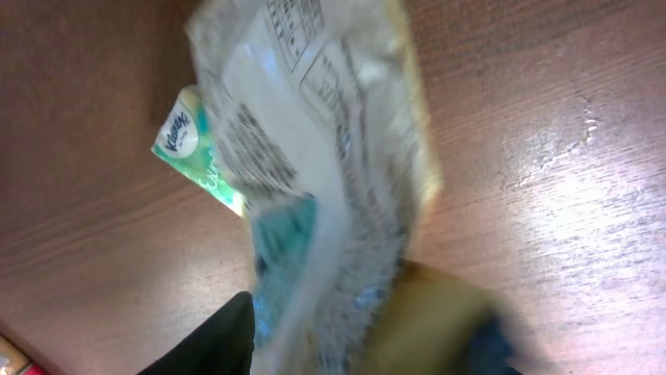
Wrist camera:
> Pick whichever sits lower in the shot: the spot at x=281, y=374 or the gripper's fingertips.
the spot at x=281, y=374
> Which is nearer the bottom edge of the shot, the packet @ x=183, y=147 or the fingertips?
the fingertips
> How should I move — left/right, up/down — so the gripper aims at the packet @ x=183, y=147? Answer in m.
0.092 m to the left, then 0.006 m up
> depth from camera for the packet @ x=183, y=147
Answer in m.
0.209 m
